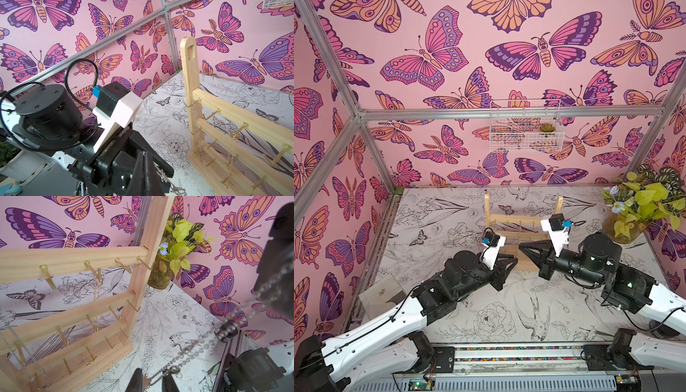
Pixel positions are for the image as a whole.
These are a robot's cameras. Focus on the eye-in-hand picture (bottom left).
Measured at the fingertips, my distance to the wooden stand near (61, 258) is 13.6 cm.
